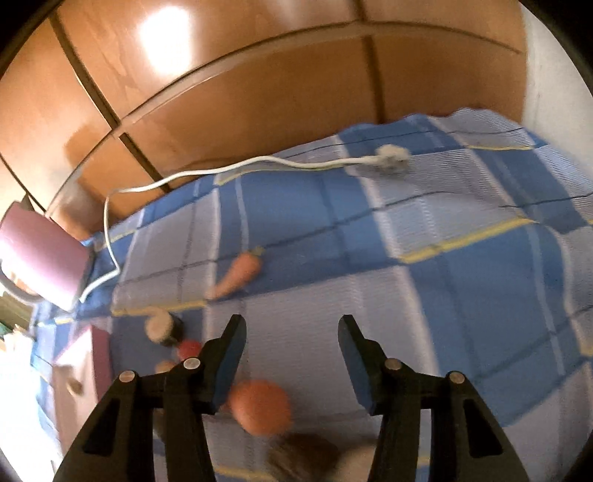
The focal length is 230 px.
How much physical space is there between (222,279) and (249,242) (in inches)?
1.83

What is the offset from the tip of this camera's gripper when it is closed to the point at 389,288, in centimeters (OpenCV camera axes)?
(7.4, -1.4, 3.2)

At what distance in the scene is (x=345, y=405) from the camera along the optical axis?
0.414ft

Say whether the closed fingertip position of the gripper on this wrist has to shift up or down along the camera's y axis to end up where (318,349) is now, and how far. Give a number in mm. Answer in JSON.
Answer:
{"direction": "down", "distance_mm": 29}

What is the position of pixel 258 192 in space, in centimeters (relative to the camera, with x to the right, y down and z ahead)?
(-3.6, -7.4, 24.4)

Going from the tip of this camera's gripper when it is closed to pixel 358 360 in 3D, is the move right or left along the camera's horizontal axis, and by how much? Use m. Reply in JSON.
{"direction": "right", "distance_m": 0.024}

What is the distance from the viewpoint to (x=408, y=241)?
170mm

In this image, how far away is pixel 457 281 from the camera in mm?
144

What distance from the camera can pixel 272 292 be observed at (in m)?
0.190

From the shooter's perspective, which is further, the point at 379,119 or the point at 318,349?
the point at 379,119

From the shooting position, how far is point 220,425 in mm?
138

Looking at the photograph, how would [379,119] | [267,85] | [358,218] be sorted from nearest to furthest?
[358,218] < [267,85] < [379,119]

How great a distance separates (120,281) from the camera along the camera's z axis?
0.881ft

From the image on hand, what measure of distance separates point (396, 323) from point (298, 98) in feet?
0.996

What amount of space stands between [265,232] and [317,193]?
0.064 metres

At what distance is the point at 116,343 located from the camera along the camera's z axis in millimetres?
208

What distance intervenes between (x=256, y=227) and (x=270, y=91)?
0.199 metres

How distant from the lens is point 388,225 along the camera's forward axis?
0.176 m

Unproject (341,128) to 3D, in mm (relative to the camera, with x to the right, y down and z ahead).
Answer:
(76, -201, 304)

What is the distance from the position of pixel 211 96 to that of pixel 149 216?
0.713 feet

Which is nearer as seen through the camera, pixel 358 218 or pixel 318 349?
pixel 318 349

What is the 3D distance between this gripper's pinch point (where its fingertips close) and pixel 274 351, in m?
0.050

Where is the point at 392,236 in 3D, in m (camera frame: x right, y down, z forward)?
(0.084, -0.019, 0.176)

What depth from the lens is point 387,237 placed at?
178mm

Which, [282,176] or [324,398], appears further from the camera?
[282,176]

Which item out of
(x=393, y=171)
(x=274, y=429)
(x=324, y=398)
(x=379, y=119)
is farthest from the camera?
(x=379, y=119)

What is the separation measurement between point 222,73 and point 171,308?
303 mm
